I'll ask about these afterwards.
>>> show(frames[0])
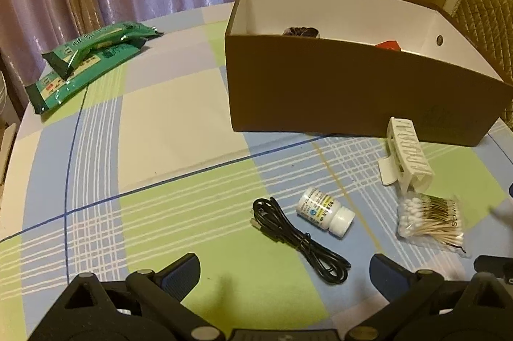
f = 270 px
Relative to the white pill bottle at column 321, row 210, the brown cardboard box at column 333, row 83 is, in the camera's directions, 1.5 centimetres to the right, 11.4 centimetres up and 1.4 centimetres forward.
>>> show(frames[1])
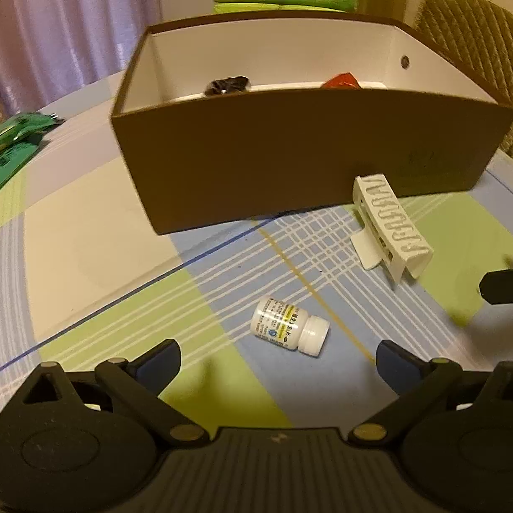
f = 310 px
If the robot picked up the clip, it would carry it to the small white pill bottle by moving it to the left in the frame.
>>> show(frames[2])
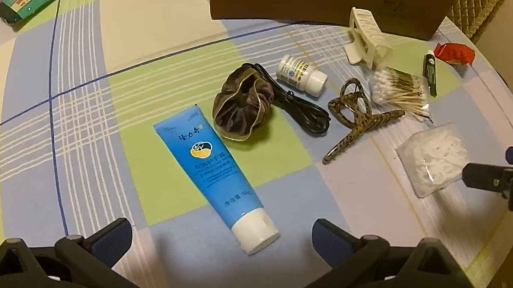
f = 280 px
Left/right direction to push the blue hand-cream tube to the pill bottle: right.
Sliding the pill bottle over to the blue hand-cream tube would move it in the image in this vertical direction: down.
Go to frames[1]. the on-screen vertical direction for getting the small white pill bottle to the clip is up
